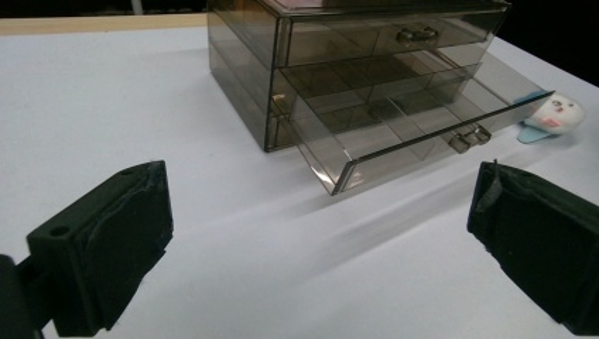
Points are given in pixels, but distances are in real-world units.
Q: Distance from the spot at <47, 206> to the spot at <281, 245>?
A: 135 mm
Q: what depth is the spot at <400, 175> at
A: 243 mm
Q: Point to a small metal handle, then give the depth in millimetres. Don't guess: give NOT_FOUND if it isn't shown.
A: <469, 139>, 212 mm
